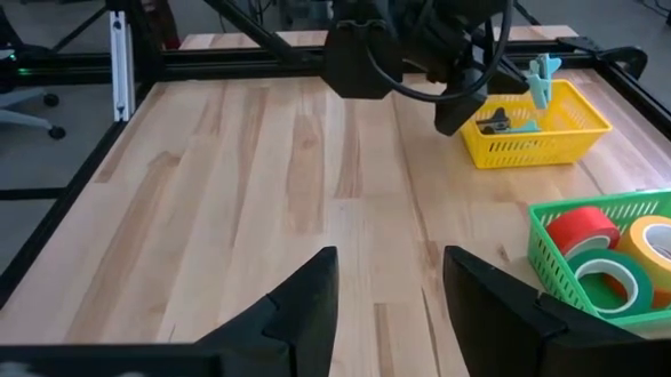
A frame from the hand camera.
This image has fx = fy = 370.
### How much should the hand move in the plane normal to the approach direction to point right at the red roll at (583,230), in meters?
0.167 meters to the right / 0.070 meters down.

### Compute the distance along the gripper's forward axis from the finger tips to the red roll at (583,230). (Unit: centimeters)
Approximately 17.7 centimeters.

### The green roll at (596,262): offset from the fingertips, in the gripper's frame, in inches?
7.0 inches to the right / 3.7 inches down / 6.6 inches forward.

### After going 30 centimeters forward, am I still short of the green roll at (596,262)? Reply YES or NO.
NO.

